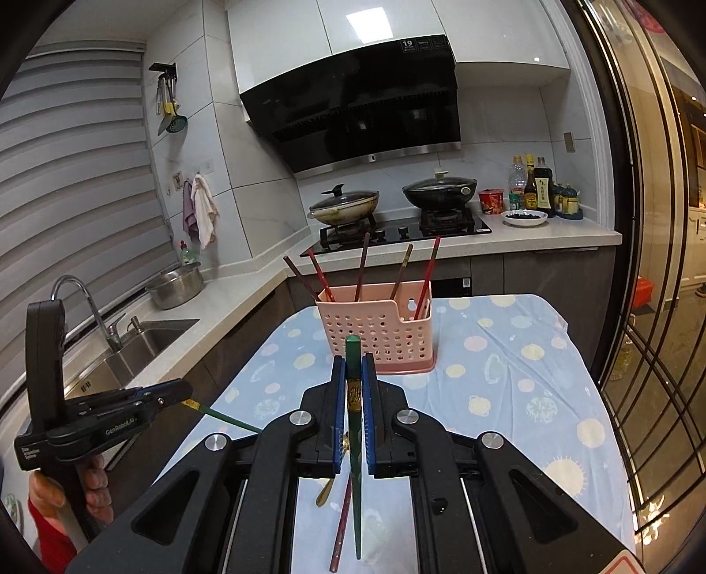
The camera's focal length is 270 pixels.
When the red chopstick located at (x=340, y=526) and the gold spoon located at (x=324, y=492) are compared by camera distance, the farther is the gold spoon.
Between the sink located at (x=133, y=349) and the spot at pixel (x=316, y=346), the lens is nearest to the spot at pixel (x=316, y=346).
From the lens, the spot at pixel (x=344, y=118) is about 105.7 cm away.
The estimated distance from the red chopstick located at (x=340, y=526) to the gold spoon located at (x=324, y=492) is 5.4 cm.
